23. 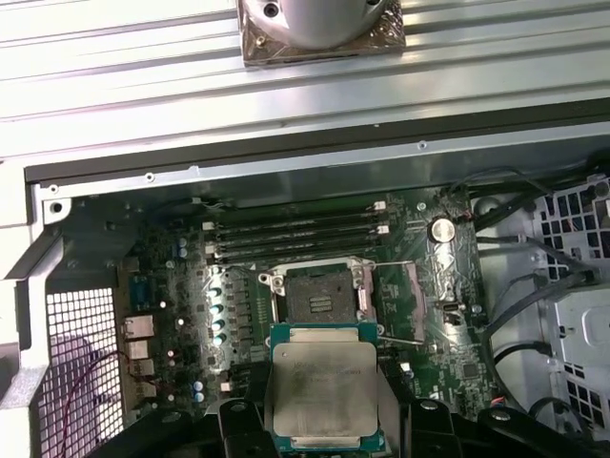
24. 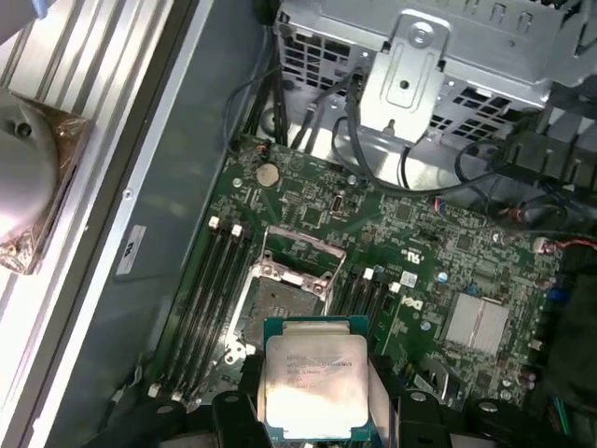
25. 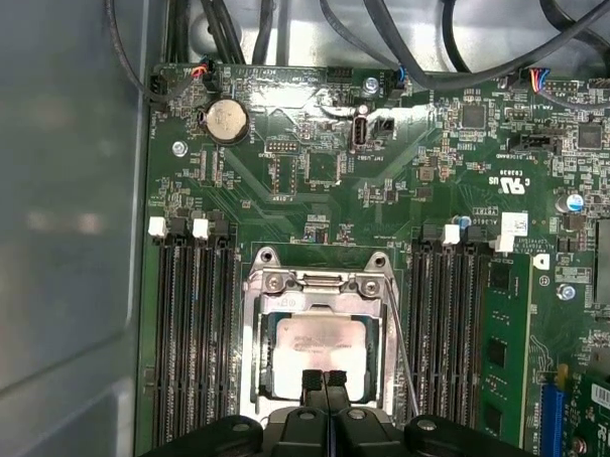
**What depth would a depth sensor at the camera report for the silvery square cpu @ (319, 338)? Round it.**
About 19 centimeters.

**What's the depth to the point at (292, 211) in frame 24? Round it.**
About 32 centimeters.

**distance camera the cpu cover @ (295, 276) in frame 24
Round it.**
About 31 centimeters.

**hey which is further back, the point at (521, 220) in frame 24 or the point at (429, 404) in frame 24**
The point at (521, 220) in frame 24.

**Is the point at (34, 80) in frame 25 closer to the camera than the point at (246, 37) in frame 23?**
Yes.

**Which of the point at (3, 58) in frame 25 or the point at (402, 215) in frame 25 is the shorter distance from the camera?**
The point at (3, 58) in frame 25.

